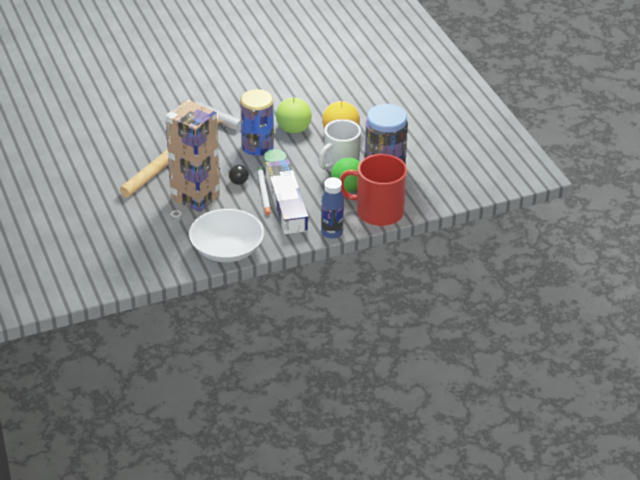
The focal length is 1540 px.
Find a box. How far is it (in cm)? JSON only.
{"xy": [193, 155], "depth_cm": 286.2}
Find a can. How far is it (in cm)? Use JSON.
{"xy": [257, 122], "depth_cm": 302.2}
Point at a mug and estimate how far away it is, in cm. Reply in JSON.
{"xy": [379, 189], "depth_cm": 286.5}
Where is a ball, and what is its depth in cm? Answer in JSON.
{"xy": [238, 174], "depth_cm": 298.5}
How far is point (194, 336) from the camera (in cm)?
386.2
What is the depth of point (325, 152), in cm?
298.8
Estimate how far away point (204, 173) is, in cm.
290.4
